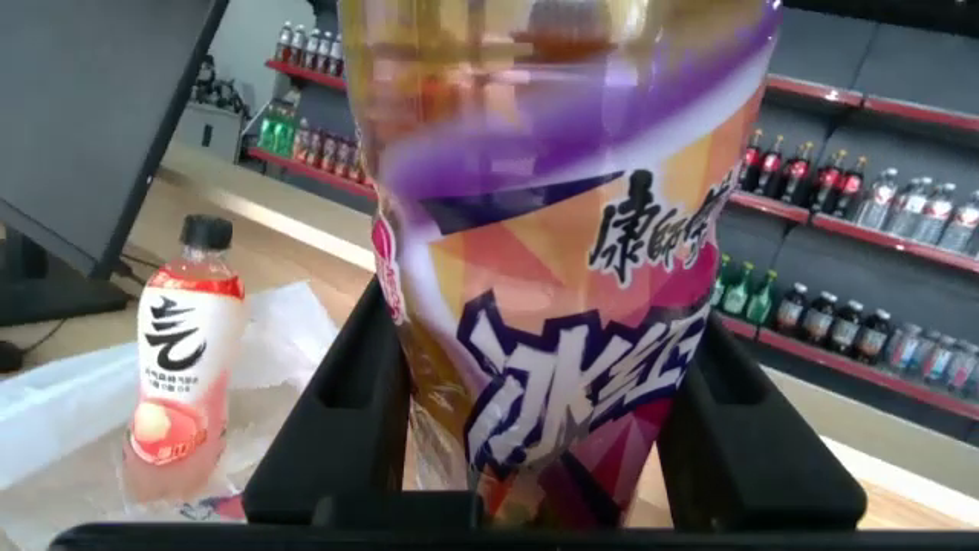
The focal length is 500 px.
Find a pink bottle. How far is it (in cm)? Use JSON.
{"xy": [191, 300], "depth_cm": 31.2}
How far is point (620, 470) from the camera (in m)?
0.088
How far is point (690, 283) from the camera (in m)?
0.072
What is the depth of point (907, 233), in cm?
146.1
